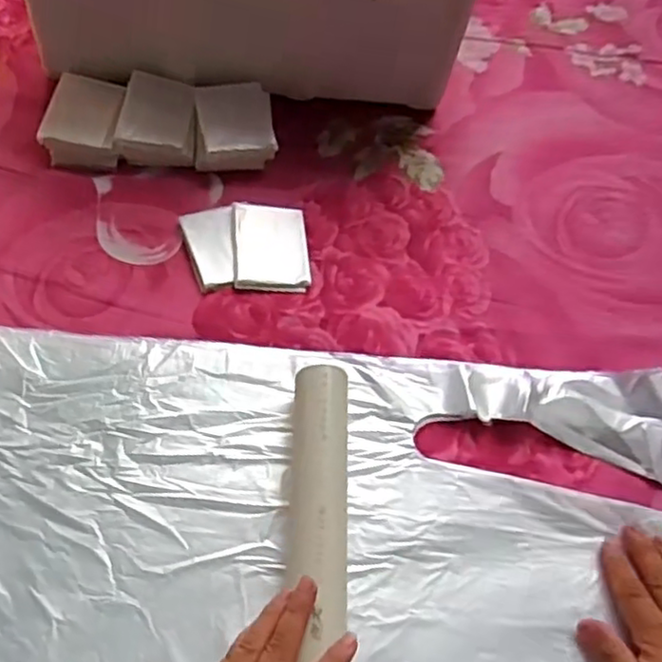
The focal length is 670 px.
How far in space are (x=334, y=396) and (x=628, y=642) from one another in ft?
0.798

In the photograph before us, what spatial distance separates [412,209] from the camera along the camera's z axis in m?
0.639

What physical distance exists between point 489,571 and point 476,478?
0.066m

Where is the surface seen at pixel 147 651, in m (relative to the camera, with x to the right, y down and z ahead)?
(-0.118, 0.206, 0.395)

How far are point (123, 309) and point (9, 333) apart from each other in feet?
0.311

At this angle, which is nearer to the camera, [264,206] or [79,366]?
[79,366]

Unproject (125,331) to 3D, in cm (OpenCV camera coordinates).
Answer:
(-16.8, 0.1, 53.0)

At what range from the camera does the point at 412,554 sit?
45.8 centimetres

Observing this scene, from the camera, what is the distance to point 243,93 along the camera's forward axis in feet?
2.152

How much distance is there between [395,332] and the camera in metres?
0.560

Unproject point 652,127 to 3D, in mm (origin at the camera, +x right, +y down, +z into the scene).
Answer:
(290, -181, 715)

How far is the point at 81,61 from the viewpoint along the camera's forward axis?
640 millimetres

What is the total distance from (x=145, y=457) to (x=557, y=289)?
371 millimetres

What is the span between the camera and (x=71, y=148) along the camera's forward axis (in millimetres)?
616

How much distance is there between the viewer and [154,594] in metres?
0.416

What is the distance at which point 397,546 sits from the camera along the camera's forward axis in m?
0.459

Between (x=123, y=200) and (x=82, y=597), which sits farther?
(x=123, y=200)

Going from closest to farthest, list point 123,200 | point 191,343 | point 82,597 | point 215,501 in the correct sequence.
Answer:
point 82,597, point 215,501, point 191,343, point 123,200

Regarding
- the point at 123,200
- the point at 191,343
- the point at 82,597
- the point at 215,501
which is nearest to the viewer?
the point at 82,597

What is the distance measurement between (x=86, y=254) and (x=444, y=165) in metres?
0.339

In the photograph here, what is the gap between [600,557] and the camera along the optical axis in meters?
0.471

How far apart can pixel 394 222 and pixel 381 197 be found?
0.031 metres

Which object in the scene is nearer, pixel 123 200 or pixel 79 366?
pixel 79 366
